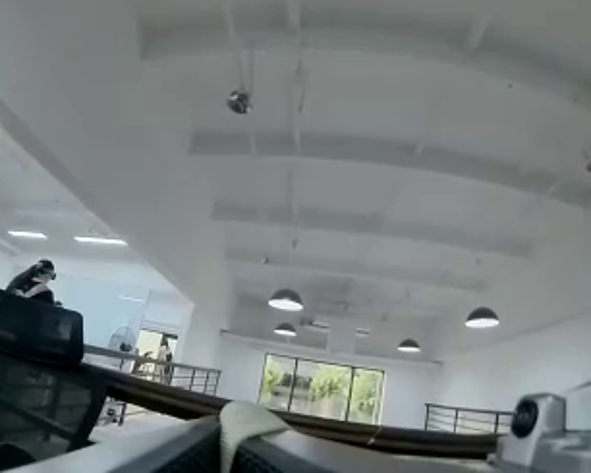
**I need to know which is nearer the camera, the spot near (4,387) or the surface at (267,263). Return JSON.**
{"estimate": "spot near (4,387)"}

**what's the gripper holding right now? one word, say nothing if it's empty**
Unclear

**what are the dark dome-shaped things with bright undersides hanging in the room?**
They're pendant lamps hanging from the ceiling.

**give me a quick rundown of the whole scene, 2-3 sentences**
The camera is tilted up inside a bright, white, high-ceilinged room with beams overhead and dome-shaped lamps hanging down. A large window at the far end shows green foliage, and there are dark railings on both sides of it. A person in dark clothing is at the left, and parts of some equipment fill the bottom edge of the view.

**Does the surface at (163,259) fall at a range of less than 2.7m from the camera? Return JSON.**
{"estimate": false}

